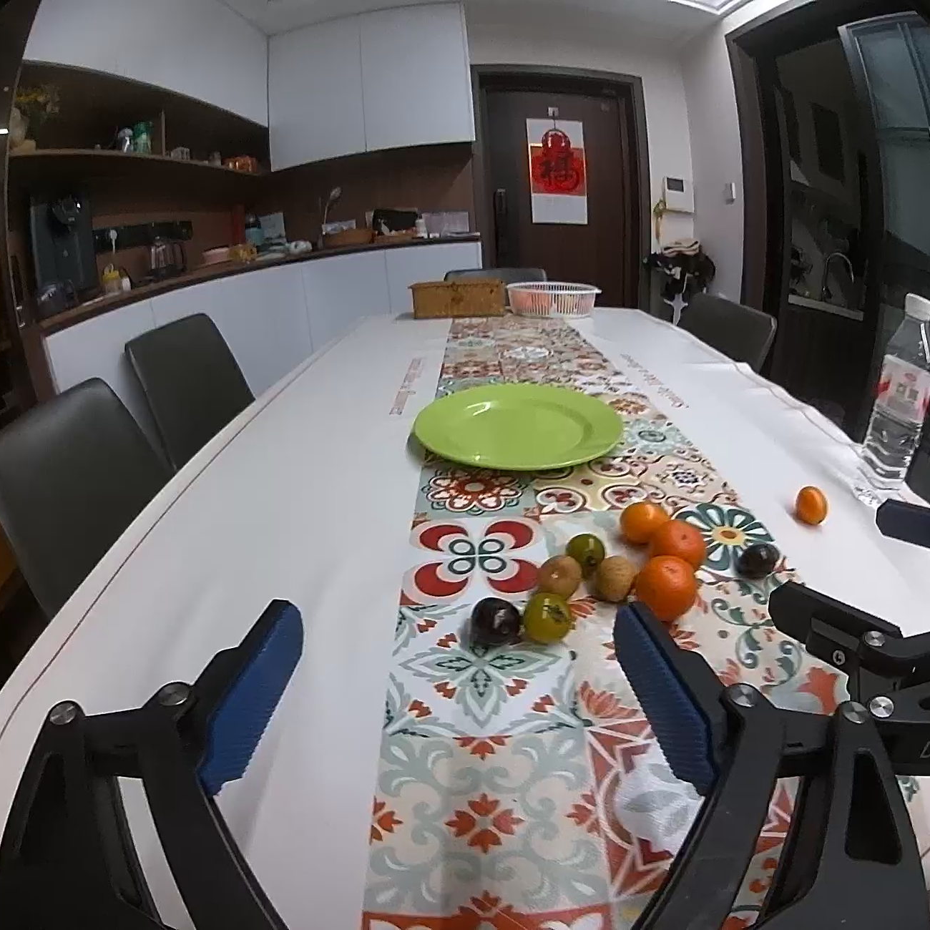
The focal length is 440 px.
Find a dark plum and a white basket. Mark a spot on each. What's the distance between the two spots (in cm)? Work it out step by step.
Dark plum: at (496, 621), depth ≈ 22.6 cm
White basket: at (553, 297), depth ≈ 104.6 cm
Difference across the image ≈ 60.2 cm
Depth difference = 104.6 − 22.6 = 82.0 cm
Distance = √(difference across the image² + depth difference²) = √(60.2² + 82.0²) = 101.7 cm
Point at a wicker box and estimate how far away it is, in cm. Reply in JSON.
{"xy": [458, 297], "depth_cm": 110.1}
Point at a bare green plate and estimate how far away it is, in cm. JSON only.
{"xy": [519, 428], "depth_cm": 46.8}
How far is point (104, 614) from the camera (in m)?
0.251
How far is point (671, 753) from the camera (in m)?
0.072
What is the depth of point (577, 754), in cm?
17.1
